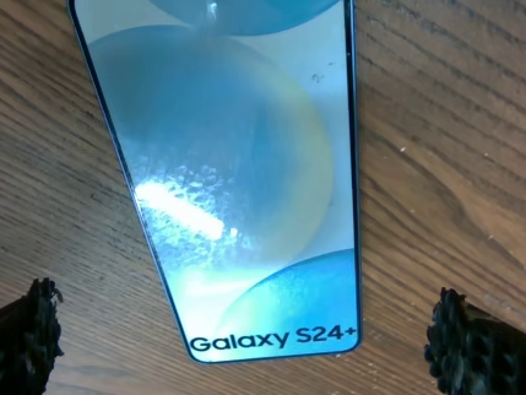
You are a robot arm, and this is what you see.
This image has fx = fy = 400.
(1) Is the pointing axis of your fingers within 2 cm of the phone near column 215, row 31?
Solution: no
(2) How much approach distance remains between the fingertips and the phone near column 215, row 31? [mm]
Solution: 44
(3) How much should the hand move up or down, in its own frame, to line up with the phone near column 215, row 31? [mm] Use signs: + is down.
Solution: -60
